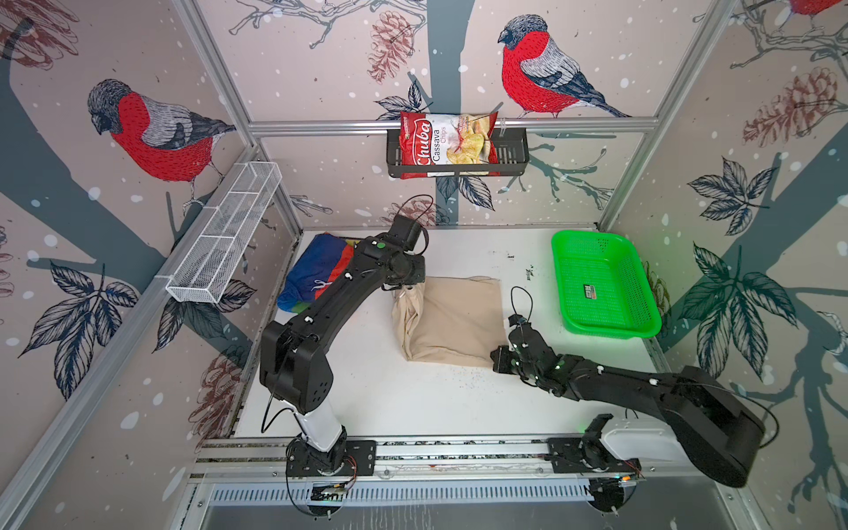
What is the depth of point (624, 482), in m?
0.704
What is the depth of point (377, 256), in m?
0.585
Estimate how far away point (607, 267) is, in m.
1.116
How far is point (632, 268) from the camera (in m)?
1.028
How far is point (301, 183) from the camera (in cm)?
113.9
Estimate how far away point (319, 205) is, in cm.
122.6
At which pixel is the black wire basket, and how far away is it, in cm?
(513, 160), 97.2 cm
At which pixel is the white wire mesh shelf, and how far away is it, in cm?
(248, 188), 92.2 cm
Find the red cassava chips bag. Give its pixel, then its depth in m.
(472, 146), 0.909 m
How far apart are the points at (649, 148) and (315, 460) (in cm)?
124.8
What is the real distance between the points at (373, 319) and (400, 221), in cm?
43.8
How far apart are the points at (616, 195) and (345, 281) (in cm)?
106.0
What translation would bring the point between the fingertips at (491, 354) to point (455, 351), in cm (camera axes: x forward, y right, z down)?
0.5, -10.1, -0.6
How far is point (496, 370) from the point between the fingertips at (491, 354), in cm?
11.0
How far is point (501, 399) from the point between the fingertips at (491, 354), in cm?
11.6
